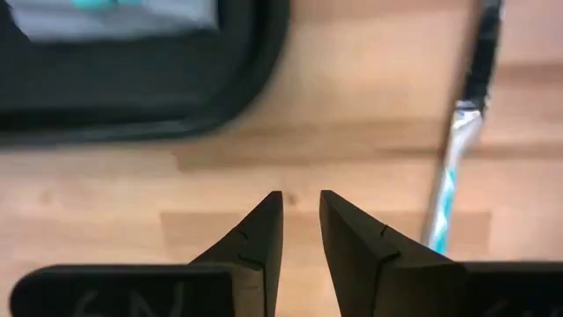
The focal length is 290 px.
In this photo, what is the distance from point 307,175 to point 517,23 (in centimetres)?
13.3

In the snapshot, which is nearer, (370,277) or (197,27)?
(370,277)

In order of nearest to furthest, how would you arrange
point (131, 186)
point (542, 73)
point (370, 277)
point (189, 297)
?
point (189, 297), point (370, 277), point (542, 73), point (131, 186)

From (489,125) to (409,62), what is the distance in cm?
5.7

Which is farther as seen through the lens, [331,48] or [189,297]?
[331,48]

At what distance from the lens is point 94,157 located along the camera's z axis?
0.194m

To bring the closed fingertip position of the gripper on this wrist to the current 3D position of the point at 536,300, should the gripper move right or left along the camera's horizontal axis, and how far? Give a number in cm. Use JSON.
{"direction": "right", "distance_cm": 2.2}

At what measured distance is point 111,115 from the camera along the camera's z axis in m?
0.179

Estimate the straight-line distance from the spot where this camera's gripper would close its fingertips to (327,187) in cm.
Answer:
7.4

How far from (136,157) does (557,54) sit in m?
0.244

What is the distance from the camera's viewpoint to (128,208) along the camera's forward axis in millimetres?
204

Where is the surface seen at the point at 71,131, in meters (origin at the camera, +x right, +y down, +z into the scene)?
(-0.129, -0.017, 0.176)

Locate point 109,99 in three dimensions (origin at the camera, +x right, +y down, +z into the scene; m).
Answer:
(-0.106, -0.037, 0.177)

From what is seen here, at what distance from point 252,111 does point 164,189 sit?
0.084 metres

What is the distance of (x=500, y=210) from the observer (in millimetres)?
172

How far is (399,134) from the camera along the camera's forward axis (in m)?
0.165

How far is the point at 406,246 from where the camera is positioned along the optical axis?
64 mm

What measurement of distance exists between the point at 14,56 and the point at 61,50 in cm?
3.3

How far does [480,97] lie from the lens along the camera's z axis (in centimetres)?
15.3

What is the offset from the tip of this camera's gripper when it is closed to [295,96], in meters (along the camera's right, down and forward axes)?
(-0.001, -0.055, 0.056)

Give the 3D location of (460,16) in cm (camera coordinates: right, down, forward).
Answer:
(9.1, -7.2, 14.2)

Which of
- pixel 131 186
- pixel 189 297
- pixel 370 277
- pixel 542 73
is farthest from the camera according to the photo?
pixel 131 186

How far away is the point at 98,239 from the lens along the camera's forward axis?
0.711 feet

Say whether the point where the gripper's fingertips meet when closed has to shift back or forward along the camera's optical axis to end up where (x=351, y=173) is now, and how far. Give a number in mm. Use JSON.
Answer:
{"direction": "forward", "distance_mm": 66}

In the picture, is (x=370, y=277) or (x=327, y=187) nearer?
(x=370, y=277)

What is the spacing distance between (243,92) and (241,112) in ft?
0.040

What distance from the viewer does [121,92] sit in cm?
17.5
